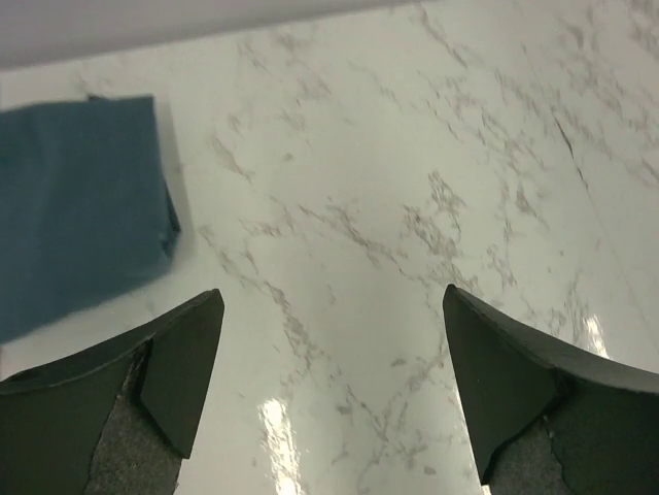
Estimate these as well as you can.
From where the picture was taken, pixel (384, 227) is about 0.399 m away.
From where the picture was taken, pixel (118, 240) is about 0.330 m away.
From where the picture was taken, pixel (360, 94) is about 0.441 m away.
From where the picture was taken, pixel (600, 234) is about 0.403 m away.
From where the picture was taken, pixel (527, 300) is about 0.383 m away.
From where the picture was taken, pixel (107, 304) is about 0.371 m away.
